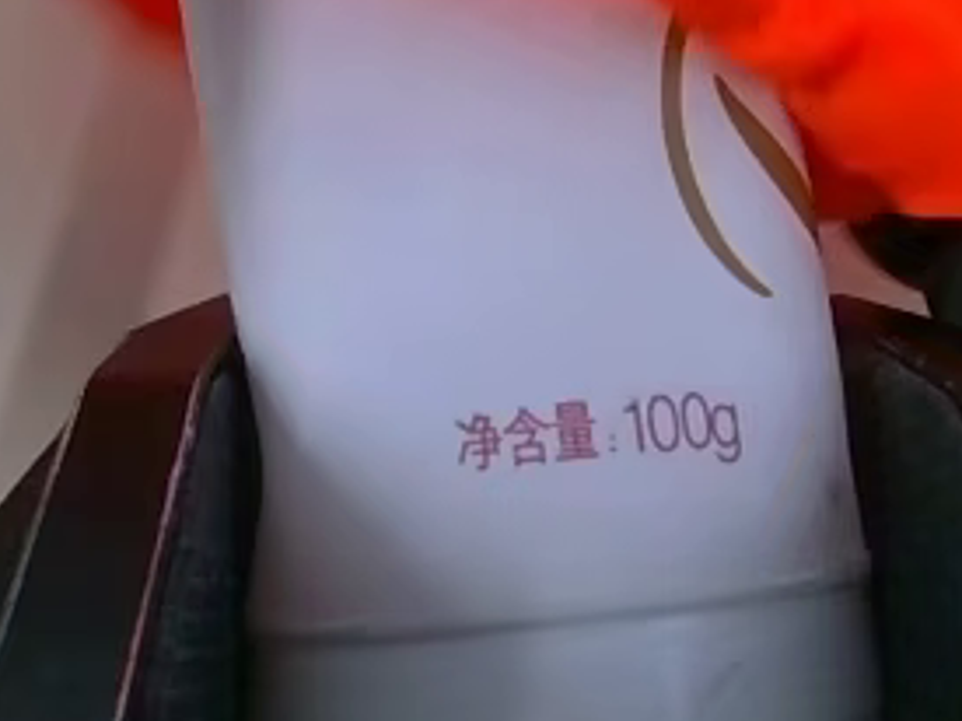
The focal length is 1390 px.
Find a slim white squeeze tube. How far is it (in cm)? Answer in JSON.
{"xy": [557, 586], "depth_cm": 7.4}
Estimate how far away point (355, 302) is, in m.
0.080
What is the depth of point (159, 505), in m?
0.071
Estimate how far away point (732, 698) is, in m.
0.073
